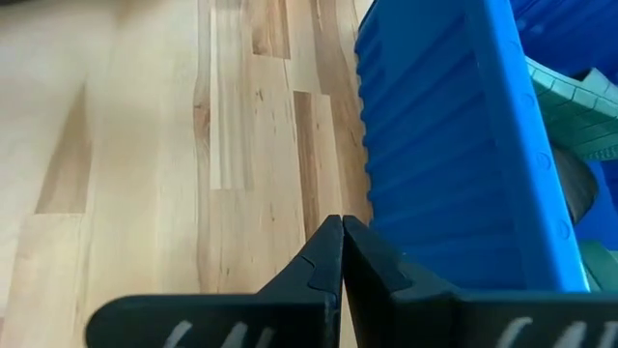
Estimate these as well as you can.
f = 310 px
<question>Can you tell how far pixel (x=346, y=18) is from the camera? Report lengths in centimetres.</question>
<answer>41.1 cm</answer>
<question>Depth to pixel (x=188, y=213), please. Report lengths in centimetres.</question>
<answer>27.4 cm</answer>
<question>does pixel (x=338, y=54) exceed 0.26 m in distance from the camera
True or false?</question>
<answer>true</answer>
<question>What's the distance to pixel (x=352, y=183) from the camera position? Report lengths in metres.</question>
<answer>0.343 m</answer>
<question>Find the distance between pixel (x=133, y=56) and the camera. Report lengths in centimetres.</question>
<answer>29.6 cm</answer>
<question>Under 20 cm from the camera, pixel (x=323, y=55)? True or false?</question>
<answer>false</answer>
